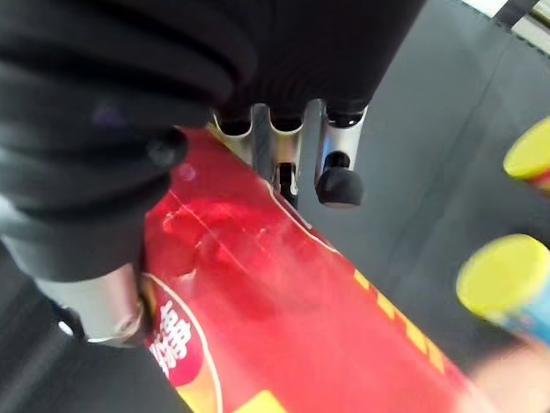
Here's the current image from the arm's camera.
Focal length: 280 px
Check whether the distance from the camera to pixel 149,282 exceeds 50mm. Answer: Yes.
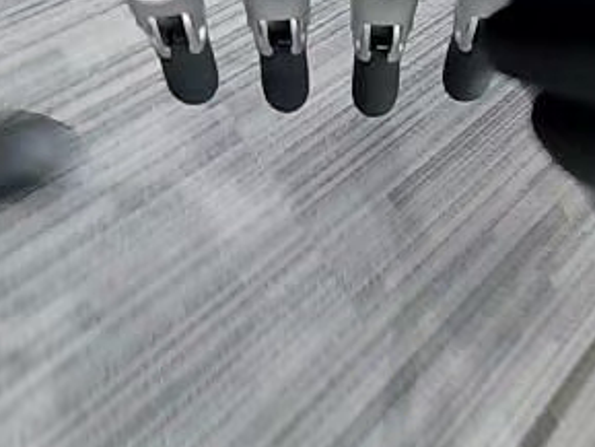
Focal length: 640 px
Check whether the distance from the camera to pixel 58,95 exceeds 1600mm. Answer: No.
